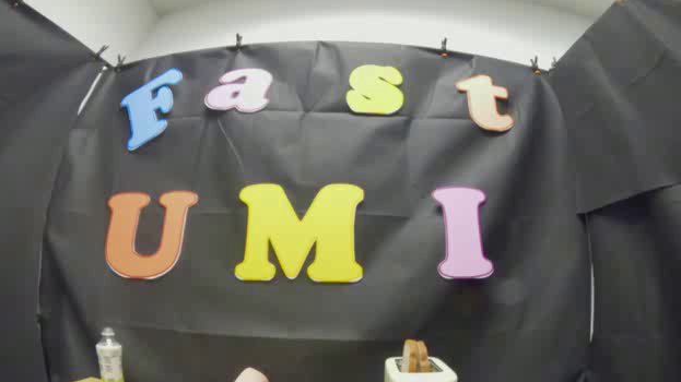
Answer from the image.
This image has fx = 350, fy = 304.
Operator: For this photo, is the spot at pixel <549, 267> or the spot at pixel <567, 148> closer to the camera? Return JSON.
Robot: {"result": "spot at pixel <549, 267>"}
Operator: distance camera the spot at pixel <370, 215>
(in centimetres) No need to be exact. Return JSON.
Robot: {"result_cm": 90}
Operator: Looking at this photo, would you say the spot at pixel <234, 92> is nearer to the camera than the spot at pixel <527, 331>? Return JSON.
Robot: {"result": false}
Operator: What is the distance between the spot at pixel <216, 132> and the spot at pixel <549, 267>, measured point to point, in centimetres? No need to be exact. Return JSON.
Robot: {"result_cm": 103}
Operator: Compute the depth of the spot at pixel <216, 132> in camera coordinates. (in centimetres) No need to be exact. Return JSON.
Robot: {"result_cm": 97}
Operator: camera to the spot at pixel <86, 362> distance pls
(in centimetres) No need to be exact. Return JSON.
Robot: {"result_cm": 69}
